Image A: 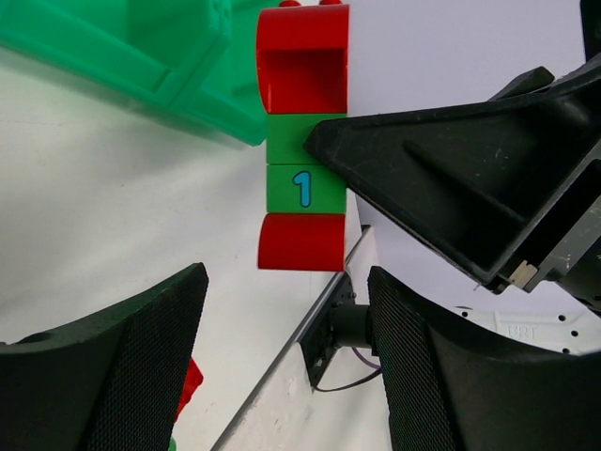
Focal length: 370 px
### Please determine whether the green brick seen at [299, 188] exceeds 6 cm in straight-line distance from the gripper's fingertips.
nope

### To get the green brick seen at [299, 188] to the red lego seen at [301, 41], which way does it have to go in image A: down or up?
up

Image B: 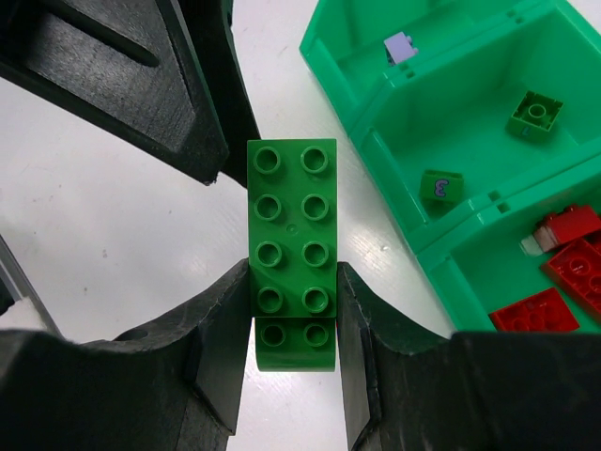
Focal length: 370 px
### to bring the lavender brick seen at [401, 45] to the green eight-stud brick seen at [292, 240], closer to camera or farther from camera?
closer

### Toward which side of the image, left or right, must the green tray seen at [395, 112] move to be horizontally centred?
left

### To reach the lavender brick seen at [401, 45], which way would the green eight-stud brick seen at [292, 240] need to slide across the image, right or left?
right

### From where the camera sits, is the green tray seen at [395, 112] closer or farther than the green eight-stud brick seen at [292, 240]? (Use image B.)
farther

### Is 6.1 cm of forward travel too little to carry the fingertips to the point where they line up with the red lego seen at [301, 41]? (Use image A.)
nope

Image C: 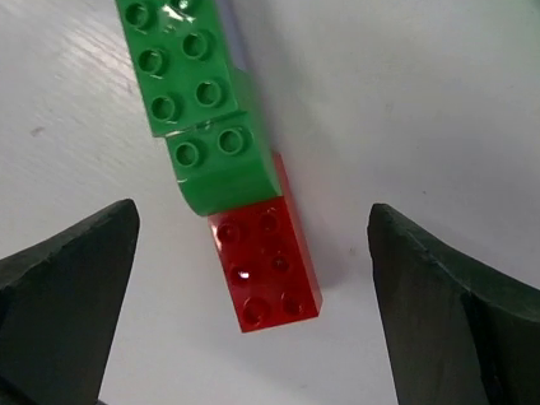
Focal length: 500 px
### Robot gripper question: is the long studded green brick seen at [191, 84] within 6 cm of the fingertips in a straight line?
yep

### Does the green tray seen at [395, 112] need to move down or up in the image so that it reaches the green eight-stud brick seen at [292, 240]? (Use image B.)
down

